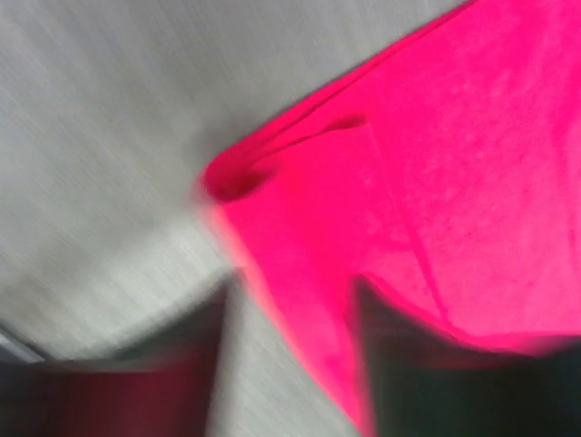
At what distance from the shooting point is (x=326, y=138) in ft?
0.684

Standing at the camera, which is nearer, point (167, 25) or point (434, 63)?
point (167, 25)

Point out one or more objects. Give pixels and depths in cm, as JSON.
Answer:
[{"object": "shirt", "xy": [468, 186], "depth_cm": 24.2}]

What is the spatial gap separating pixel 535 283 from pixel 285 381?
20.3cm

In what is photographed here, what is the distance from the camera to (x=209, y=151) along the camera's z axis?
7.84 inches

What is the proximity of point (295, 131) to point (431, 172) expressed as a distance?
0.283ft

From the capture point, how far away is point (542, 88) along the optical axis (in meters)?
0.223

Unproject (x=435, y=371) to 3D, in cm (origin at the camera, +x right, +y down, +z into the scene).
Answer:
(2.3, 2.4, 6.3)

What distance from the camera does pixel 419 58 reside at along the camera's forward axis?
0.656ft

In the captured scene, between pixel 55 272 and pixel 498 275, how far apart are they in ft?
0.925

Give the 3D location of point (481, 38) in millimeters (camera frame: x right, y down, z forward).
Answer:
(97, -91, 202)

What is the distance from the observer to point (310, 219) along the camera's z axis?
0.228 meters

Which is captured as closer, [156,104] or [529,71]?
[156,104]

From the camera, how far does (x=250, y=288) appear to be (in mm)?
241

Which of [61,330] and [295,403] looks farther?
[295,403]

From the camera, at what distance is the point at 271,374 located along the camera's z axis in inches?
10.95

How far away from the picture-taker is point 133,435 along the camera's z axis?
62mm

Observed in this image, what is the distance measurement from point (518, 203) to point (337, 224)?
0.126 m
